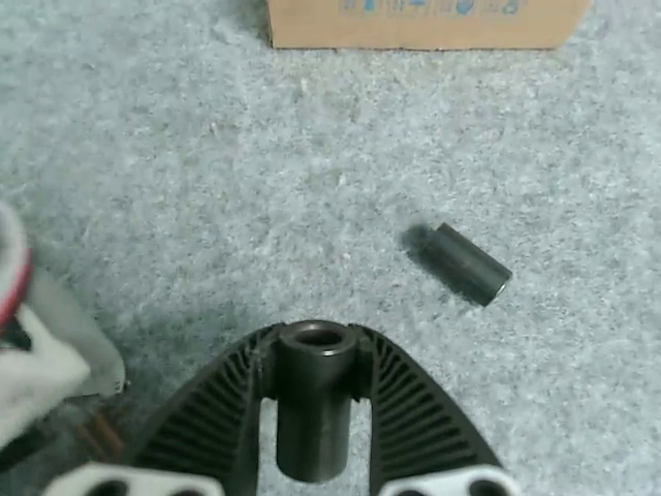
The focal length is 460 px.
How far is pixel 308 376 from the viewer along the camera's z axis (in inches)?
4.35

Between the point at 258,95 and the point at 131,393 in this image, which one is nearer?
the point at 131,393

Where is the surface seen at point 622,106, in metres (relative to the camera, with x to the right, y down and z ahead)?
(0.139, -0.070, 0.232)

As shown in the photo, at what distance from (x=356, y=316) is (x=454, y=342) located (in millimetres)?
39

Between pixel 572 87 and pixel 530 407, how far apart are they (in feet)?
0.527

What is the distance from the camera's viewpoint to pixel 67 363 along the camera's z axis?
0.358 ft

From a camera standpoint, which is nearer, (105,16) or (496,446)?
(496,446)

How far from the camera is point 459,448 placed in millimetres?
82

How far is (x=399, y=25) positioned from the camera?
22.4 cm

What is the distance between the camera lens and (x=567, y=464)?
16.5 centimetres

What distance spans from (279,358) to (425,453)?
1.78 inches

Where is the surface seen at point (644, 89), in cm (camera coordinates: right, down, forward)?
(15.4, -8.1, 23.8)

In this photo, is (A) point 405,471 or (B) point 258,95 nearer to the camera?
(A) point 405,471

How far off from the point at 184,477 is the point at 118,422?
0.108 m

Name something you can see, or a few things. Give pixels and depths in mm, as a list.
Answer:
- loose sleeve [471,265]: 179 mm
- upright black sleeve [313,424]: 114 mm

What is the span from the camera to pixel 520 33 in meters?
0.234

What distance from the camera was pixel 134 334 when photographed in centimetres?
17.4

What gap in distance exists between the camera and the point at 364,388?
11.4 cm
